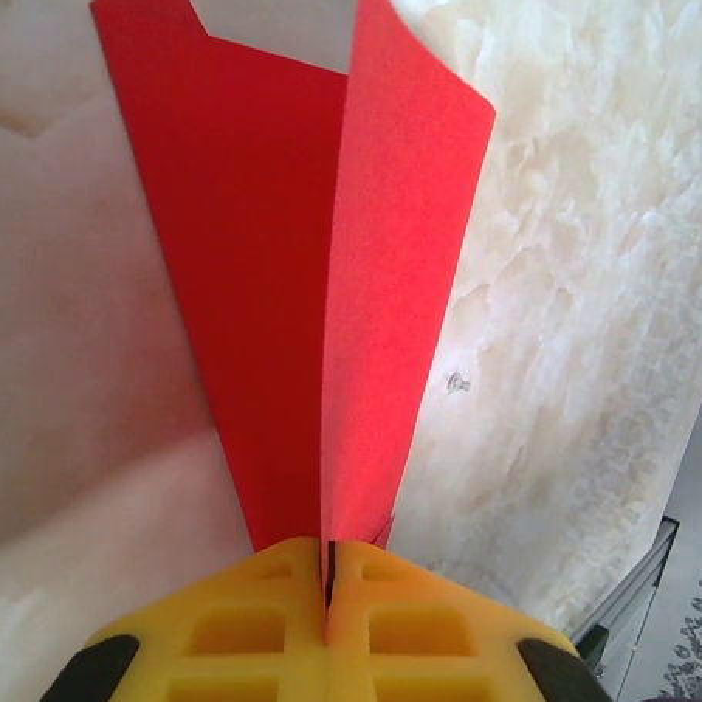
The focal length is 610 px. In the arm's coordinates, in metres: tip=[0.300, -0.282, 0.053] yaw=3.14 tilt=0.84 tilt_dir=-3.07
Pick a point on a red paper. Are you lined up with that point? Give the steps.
Red paper: at (310, 189)
Where the gripper would land if it went straight down: (181, 477)
Error right in the picture ~ 0.023 m
Error up in the picture ~ 0.052 m
Picture right, in the arm's axes = (cos(yaw), sin(yaw)) = (cos(3.14), sin(3.14)) = (-1.000, 0.002)
Picture up, in the arm's axes = (-sin(yaw), cos(yaw)) = (-0.002, -1.000)
Move = error right * picture right + error up * picture up = 0.023 * (-1.000, 0.002) + 0.052 * (-0.002, -1.000) = (-0.023, -0.052) m
Goal = tip + move = (0.300, -0.282) + (-0.023, -0.052) = (0.277, -0.334) m
Length of the move = sqrt((-0.023)**2 + (-0.052)**2) = 0.057 m
Lined up (within 0.02 m)? 0.057 >= 0.02, so no
